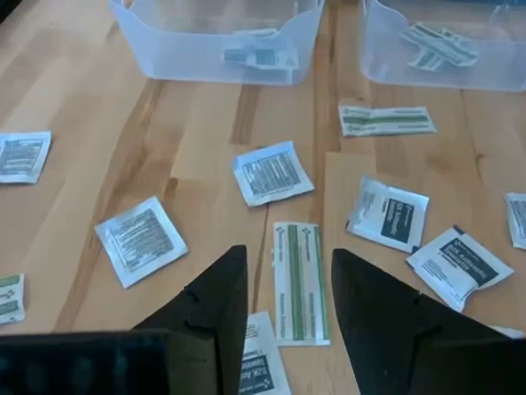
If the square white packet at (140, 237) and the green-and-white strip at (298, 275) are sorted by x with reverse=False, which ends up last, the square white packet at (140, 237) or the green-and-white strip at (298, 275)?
the green-and-white strip
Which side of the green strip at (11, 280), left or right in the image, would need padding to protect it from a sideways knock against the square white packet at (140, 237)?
right
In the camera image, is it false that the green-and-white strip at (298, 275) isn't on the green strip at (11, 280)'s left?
no
